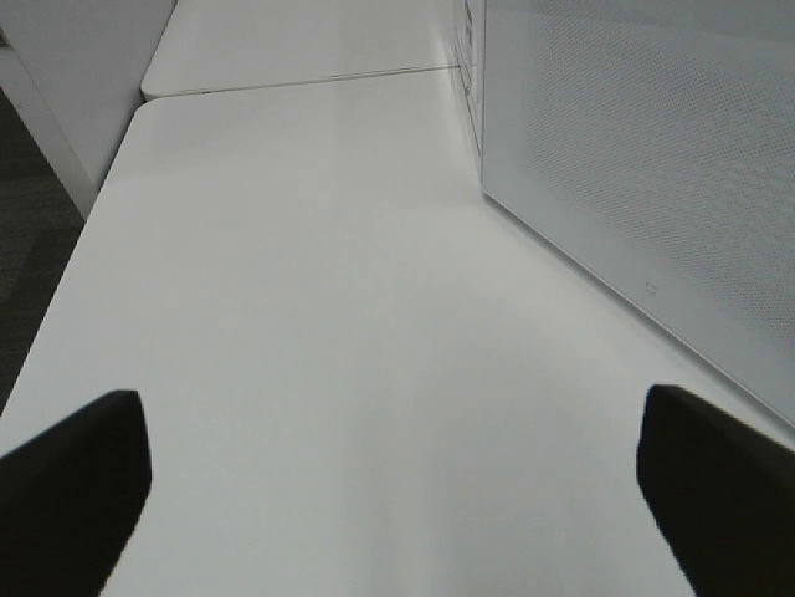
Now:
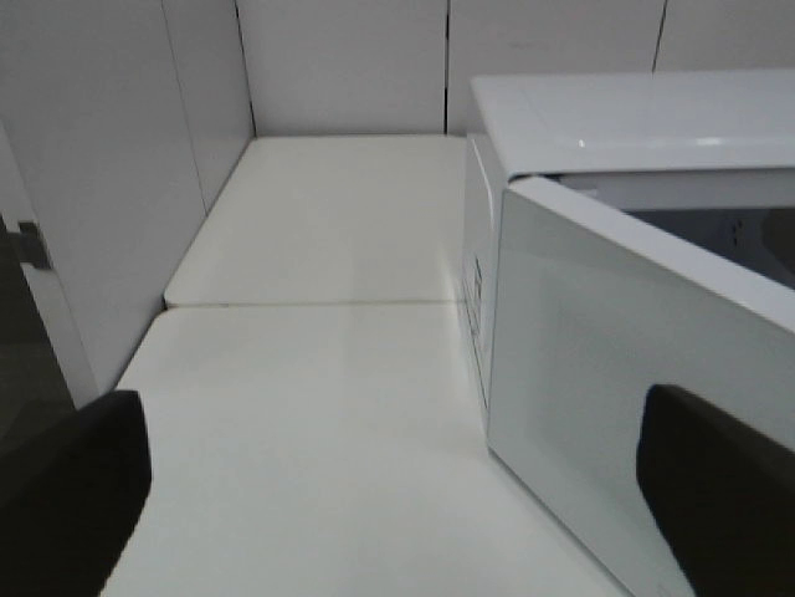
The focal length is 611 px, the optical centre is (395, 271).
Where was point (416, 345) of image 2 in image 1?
[408, 112]
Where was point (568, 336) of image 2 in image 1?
[560, 48]
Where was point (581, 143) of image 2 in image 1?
out of view
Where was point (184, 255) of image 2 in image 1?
[155, 45]
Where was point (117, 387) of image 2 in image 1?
[109, 177]
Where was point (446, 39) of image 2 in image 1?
out of view
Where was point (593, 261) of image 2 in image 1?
out of view
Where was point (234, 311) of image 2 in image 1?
[215, 97]
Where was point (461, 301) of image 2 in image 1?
[454, 66]
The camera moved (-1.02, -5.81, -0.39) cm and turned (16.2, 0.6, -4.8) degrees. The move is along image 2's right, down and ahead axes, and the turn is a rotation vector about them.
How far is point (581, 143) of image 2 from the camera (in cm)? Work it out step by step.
In image 1: out of view, so can't triangulate
Depth ≈ 43.0 cm
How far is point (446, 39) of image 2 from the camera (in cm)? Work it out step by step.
In image 1: out of view, so can't triangulate
Depth ≈ 103.2 cm
